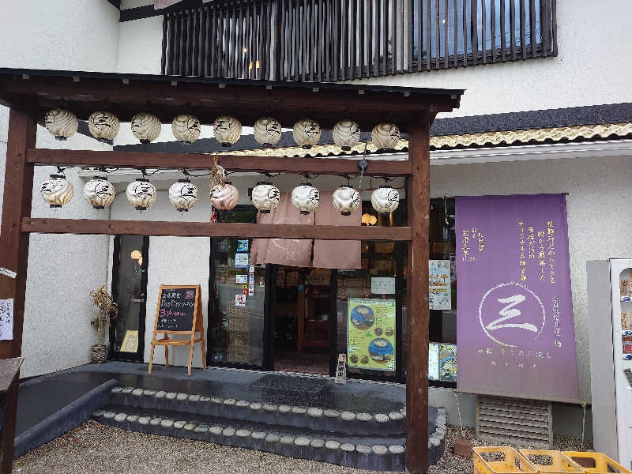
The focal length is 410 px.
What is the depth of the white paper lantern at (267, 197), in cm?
402.3
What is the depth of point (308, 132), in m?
4.105
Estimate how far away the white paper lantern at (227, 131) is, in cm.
412.1
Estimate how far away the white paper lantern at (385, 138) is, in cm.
410.7
